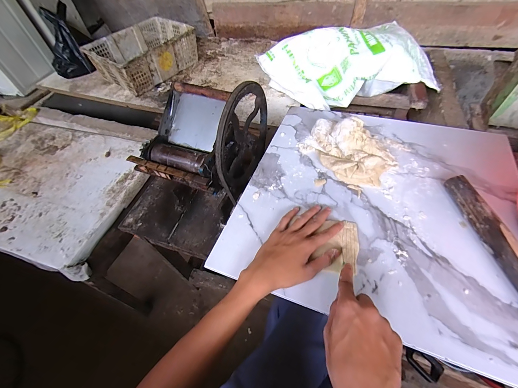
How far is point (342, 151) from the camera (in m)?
0.47
